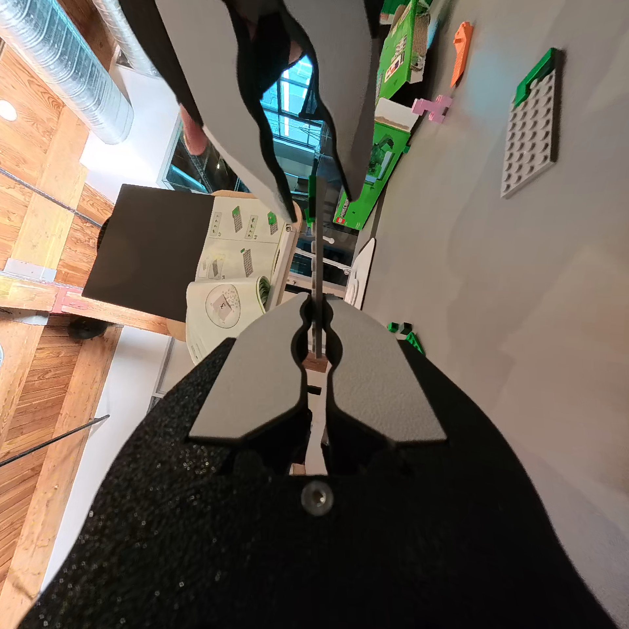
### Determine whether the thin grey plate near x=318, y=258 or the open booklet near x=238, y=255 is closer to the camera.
The thin grey plate

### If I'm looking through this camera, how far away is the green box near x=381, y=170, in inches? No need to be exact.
20 inches

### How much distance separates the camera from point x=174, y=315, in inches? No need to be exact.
22 inches

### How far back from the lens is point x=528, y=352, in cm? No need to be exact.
13 centimetres

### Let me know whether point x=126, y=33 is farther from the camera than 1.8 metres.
Yes

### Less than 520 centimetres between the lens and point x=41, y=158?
Yes

